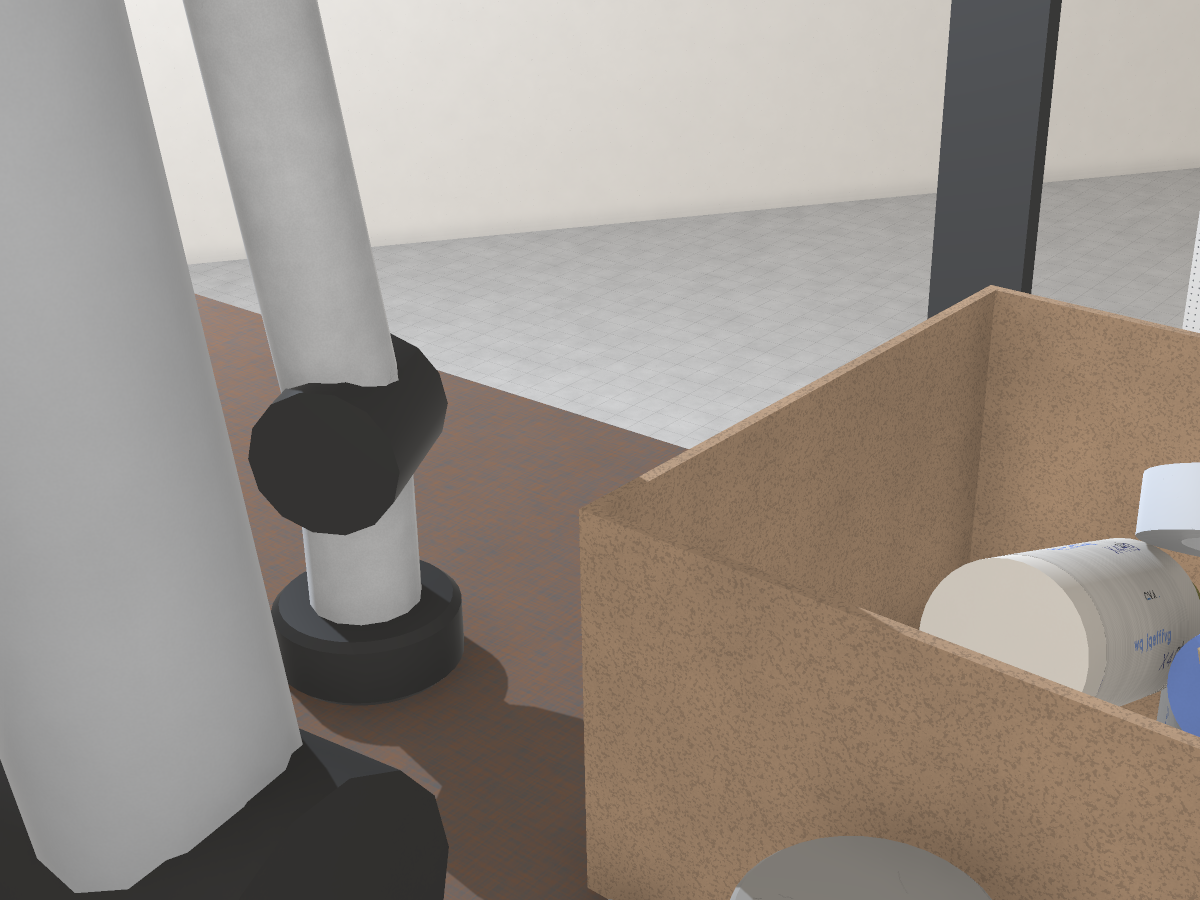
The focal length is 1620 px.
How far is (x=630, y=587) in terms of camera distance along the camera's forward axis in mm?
571

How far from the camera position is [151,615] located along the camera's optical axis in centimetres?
38.4

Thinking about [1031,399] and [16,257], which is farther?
[1031,399]

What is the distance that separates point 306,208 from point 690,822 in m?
0.298

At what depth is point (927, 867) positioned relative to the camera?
0.493 meters

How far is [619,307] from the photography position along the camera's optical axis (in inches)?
121.98

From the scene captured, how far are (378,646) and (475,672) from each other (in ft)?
0.196

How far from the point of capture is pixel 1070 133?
3.780m

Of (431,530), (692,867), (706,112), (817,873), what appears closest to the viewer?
(817,873)

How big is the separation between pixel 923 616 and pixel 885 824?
81 millimetres

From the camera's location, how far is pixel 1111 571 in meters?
0.579

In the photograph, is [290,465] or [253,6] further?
[290,465]

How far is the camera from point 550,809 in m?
0.693

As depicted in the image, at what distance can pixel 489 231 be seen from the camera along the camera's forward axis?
350.8 centimetres

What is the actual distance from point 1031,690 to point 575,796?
278 millimetres

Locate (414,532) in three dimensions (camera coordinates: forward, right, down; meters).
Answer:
(0.767, -0.088, 0.039)

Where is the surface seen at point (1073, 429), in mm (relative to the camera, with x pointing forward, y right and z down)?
(770, 225, -10)
